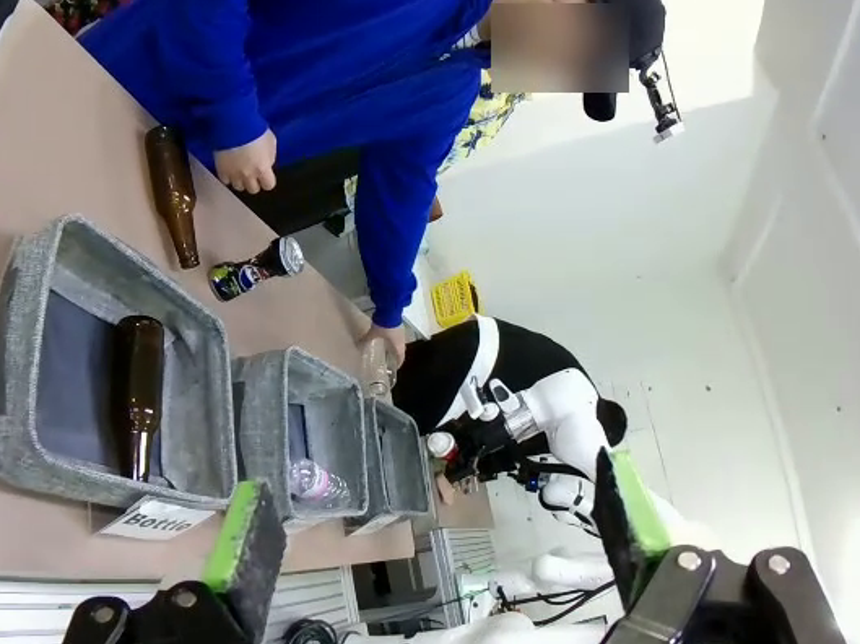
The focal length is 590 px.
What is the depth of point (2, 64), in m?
0.460
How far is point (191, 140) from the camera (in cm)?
80.8
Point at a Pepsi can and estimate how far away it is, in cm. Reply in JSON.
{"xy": [256, 270], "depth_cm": 79.5}
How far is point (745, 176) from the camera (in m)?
2.652
